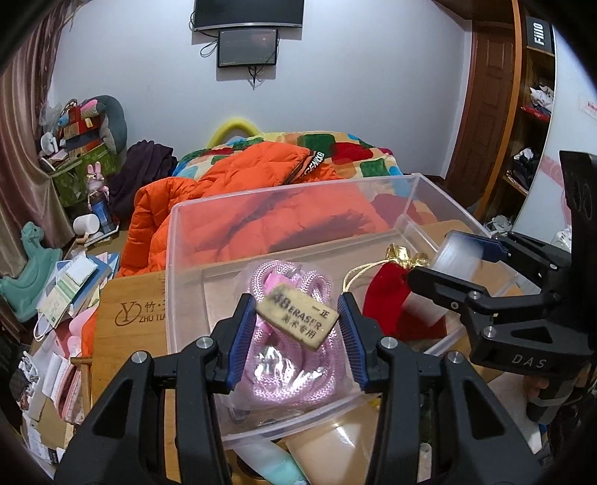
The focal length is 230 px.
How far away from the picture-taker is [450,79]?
1441mm

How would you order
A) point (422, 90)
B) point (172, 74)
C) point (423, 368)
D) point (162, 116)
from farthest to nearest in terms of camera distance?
point (422, 90), point (162, 116), point (172, 74), point (423, 368)

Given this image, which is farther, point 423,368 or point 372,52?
point 372,52

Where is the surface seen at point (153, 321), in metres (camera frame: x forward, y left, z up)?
(0.158, 0.124, -0.069)

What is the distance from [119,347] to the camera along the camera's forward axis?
13.3cm

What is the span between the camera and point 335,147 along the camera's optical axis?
32.95 inches

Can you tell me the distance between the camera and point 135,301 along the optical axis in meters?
0.168

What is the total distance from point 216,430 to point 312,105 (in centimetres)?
182.0

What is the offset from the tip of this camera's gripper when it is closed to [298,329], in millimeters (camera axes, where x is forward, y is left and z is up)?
(-24, 0, -8)

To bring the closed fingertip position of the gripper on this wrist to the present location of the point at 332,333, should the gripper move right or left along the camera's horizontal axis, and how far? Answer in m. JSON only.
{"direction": "right", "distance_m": 0.022}

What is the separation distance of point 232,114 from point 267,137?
707mm

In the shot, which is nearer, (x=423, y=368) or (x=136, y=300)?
(x=423, y=368)

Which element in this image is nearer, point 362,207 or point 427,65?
point 362,207

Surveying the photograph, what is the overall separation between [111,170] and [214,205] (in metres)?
1.635

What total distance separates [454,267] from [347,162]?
69.4 cm

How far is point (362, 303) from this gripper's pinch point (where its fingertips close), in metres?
0.079

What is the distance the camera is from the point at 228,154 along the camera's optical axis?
0.799 meters

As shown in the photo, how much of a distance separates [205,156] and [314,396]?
34.88 inches

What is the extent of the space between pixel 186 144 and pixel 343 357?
5.801 feet

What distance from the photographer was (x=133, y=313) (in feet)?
0.520

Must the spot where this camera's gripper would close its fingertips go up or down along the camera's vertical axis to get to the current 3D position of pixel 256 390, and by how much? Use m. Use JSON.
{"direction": "down", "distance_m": 0.050}

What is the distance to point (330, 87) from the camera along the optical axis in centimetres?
143.2

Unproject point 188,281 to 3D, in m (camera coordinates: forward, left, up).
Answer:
(0.147, 0.077, -0.028)

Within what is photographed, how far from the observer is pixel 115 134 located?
1064mm

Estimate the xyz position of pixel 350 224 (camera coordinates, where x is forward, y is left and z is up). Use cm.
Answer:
(23.2, -5.4, 1.7)

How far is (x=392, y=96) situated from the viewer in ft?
5.075

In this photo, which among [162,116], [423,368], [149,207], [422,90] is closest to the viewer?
[423,368]
